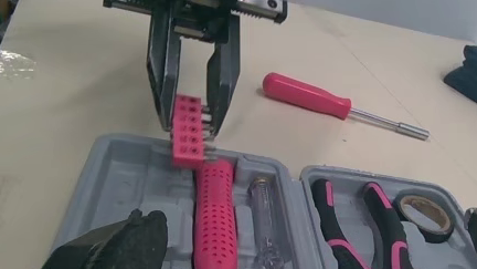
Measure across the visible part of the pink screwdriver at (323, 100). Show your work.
True size ≈ 17.6 cm
Edges: (262, 82), (429, 133)
Size in pixels = √((429 - 262)² + (133 - 82)²) = 175 px
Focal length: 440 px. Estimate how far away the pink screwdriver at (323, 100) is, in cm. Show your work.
Depth = focal length × true size / size in pixels = 440 × 17.6 / 175 = 44.3 cm
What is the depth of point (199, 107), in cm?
26.2
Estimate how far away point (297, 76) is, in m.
0.476
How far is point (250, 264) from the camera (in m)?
0.230
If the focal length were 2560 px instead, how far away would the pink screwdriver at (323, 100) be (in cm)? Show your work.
Depth = focal length × true size / size in pixels = 2560 × 17.6 / 175 = 257.5 cm
